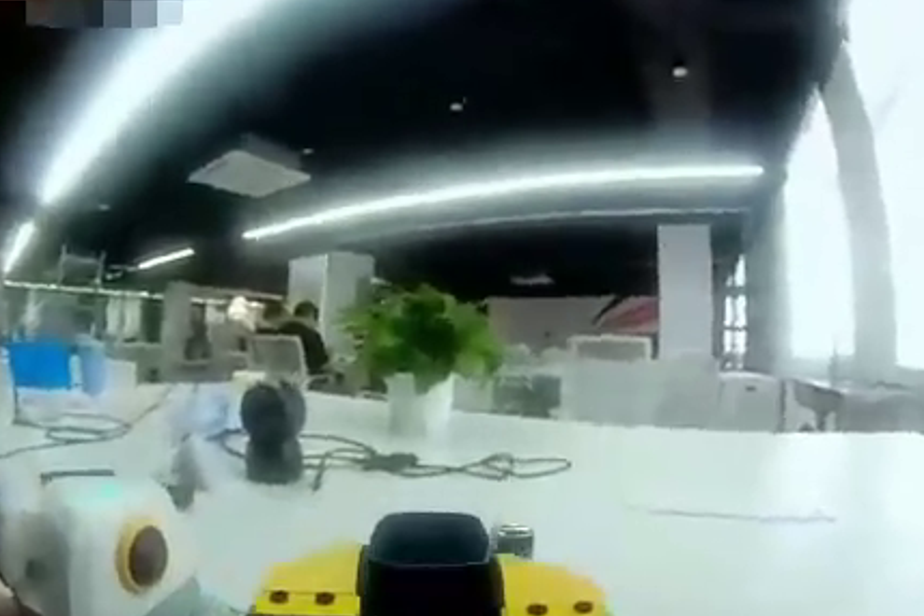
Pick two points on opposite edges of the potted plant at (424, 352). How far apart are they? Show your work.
Actual size ≈ 26.6 cm
Edges: (372, 380), (487, 320)
Size in pixels = √((487 − 372)² + (380 − 320)²) = 130 px
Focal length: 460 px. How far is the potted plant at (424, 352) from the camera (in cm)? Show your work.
Distance = focal length × actual size ÷ size in pixels = 460 × 26.6 ÷ 130 = 94.1 cm
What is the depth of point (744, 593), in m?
0.263
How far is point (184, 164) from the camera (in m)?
3.484
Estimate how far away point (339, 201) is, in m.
4.612
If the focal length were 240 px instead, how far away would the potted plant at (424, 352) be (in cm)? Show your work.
Distance = focal length × actual size ÷ size in pixels = 240 × 26.6 ÷ 130 = 49.1 cm
